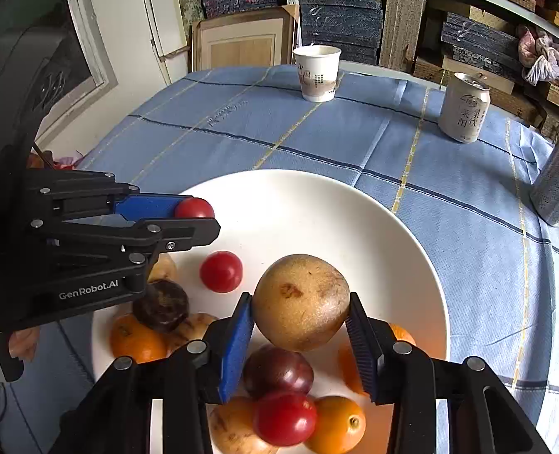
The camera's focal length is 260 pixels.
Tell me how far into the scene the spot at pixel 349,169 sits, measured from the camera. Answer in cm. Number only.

26.6

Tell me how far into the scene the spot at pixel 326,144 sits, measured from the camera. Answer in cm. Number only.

29.7

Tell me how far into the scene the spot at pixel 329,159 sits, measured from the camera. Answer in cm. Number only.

28.0

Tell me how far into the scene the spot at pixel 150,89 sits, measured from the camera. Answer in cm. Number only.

115.5

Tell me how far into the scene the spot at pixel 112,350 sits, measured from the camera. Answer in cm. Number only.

13.5

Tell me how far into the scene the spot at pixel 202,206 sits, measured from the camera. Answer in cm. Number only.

15.8

